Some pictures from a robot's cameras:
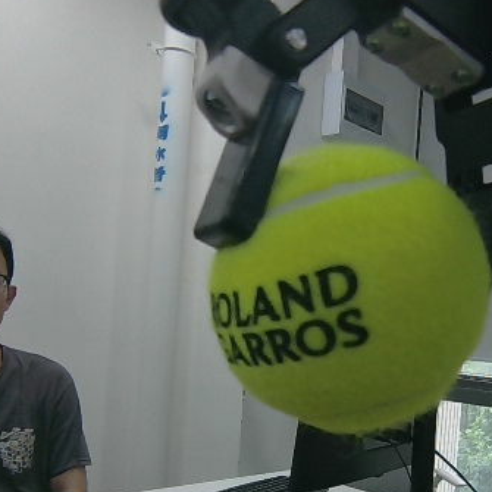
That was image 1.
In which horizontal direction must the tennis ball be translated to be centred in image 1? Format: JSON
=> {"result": "left"}
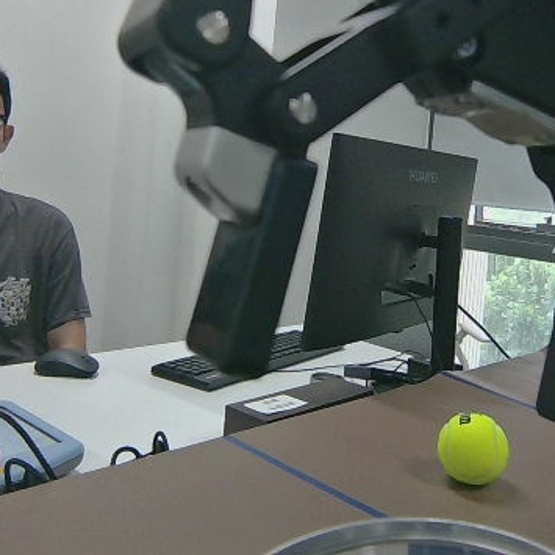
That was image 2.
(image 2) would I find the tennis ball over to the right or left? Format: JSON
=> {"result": "right"}
